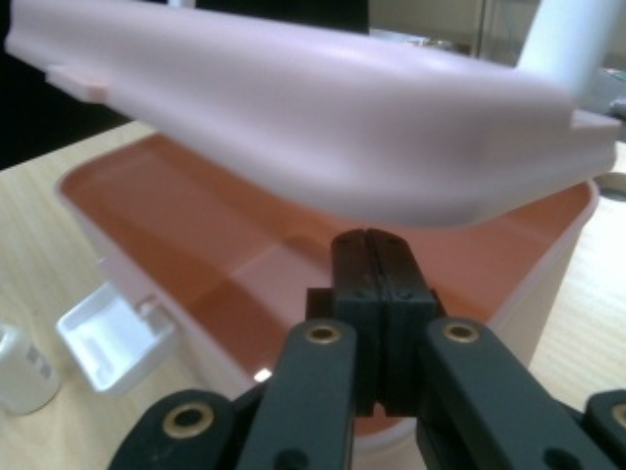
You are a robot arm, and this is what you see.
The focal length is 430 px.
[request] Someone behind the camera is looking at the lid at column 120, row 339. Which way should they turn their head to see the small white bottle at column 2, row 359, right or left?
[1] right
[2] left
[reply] [2] left
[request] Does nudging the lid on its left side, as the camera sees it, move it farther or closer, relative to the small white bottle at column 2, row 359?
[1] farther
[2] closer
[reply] [1] farther
